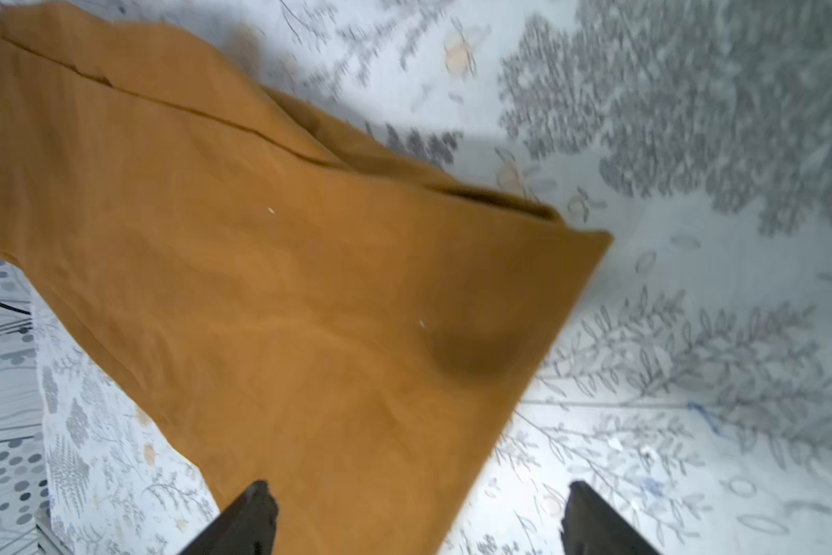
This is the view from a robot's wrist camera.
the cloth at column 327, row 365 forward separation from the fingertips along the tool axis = 0.080 meters
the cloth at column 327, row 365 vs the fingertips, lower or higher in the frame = higher
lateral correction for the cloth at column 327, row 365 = left
